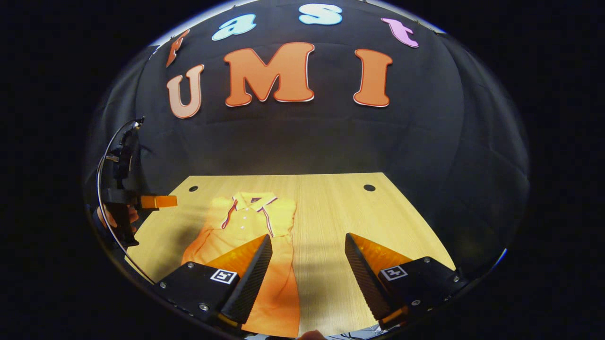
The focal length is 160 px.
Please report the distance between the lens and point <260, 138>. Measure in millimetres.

603 millimetres, roughly.

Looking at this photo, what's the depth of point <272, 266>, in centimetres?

Looks like 28.4 centimetres.

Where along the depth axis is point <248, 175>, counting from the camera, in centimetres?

Maybe 72.6 centimetres.

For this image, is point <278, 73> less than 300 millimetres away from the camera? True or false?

false

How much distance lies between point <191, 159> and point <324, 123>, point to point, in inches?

28.3 inches

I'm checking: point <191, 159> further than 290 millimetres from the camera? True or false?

true

